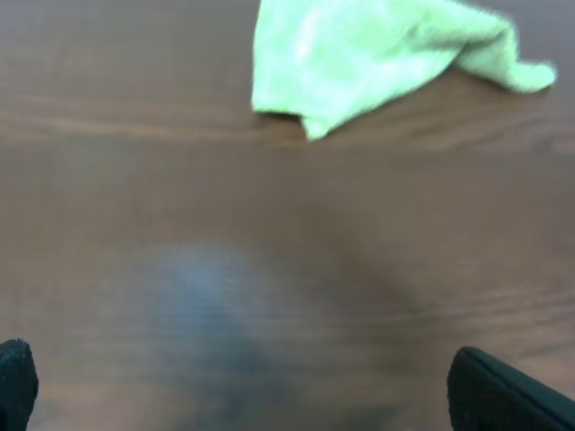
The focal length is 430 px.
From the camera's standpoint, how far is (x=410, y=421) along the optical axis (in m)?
0.206

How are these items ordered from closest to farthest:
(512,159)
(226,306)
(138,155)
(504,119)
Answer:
(226,306) < (138,155) < (512,159) < (504,119)

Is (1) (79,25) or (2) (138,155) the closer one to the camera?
(2) (138,155)

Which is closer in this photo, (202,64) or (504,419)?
(504,419)

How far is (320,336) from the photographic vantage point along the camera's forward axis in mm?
225

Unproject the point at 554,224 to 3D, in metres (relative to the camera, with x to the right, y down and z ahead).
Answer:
(0.174, 0.006, 0.302)

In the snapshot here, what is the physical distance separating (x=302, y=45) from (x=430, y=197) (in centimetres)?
14.0

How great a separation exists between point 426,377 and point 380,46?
0.237 m

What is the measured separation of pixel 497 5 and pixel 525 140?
0.236m

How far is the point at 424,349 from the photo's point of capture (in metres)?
0.230

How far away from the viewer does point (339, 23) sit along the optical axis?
0.323m

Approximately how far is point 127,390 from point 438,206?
0.220 m

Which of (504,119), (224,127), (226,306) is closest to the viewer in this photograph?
(226,306)

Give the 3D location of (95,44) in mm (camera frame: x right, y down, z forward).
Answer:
(-168, -150, 359)

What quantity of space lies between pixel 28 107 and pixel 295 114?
20.0 centimetres

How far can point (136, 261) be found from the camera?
0.767ft

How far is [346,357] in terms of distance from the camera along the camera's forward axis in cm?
22.0

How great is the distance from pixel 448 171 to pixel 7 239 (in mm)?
292

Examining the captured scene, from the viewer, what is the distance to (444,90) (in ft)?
1.262

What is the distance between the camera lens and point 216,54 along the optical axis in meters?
0.373

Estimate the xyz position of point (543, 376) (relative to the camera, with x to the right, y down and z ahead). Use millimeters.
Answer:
(129, 82, 232)

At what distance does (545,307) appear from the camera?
25.9 centimetres
